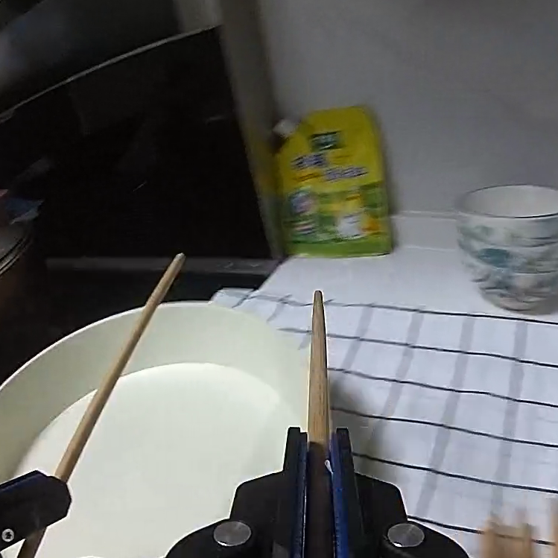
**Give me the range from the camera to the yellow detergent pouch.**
50.9 cm

